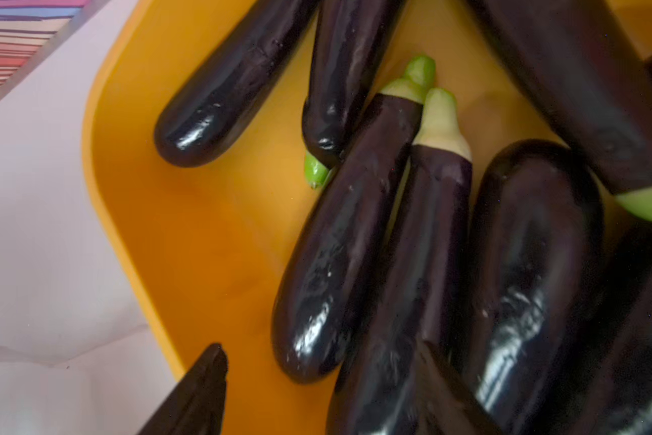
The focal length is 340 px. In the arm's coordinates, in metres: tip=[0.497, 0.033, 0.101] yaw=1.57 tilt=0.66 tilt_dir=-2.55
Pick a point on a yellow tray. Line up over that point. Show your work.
Yellow tray: pixel (127, 127)
Going straight down, the gripper lands at: (374, 306)
Offset right in the picture ≈ -0.134 m
Offset up in the picture ≈ 0.077 m
Picture right, in the arm's axes = (cos(yaw), sin(yaw)) = (cos(1.57), sin(1.57)) = (0.001, 1.000)
Picture up, in the arm's axes = (-sin(yaw), cos(yaw)) = (-1.000, 0.001)
Move = offset right × picture right + offset up × picture up = -0.134 × (0.001, 1.000) + 0.077 × (-1.000, 0.001) = (-0.077, -0.134) m
Goal = tip + move = (0.497, 0.033) + (-0.077, -0.134) = (0.420, -0.101) m
Length of the move = √((-0.077)² + (-0.134)²) = 0.155 m
Lined up already (within 0.02 m)? 0.155 ≥ 0.02, so no
